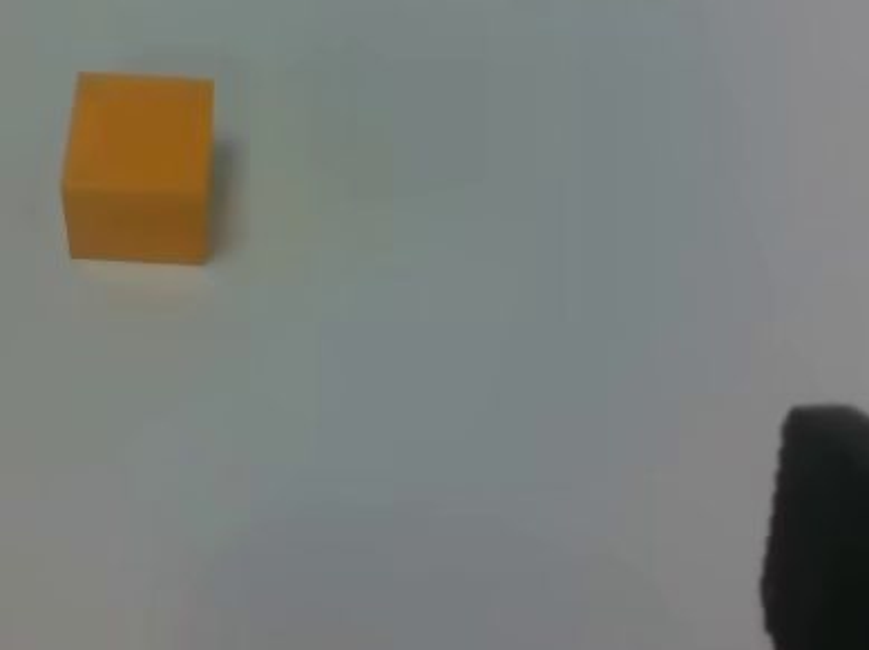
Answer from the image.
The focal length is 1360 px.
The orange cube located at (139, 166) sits 261 millimeters from the gripper's fingertips.
